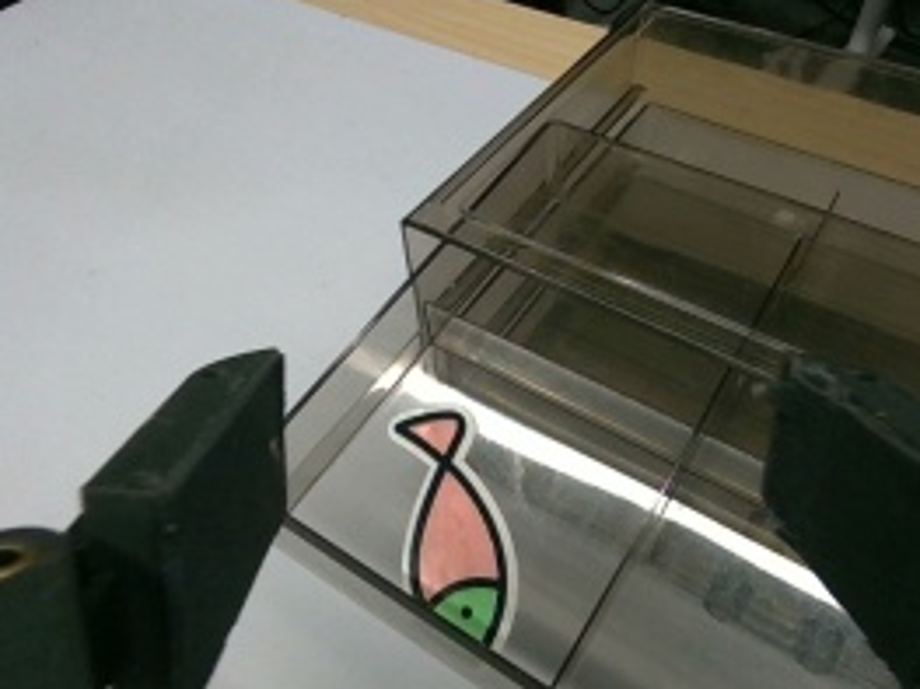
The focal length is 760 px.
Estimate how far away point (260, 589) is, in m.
0.234
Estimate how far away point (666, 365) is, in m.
0.171
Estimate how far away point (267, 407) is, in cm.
8.8
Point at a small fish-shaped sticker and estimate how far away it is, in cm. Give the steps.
Position in the image: (460, 547)
Edge pixels: (411, 530), (501, 523)
Size in the image = √((501 - 411)² + (530 - 523)²) = 90 px
Actual size ≈ 1.9 cm
Depth = focal length · actual size / size in the image = 760 · 1.9 / 90 = 16.0 cm
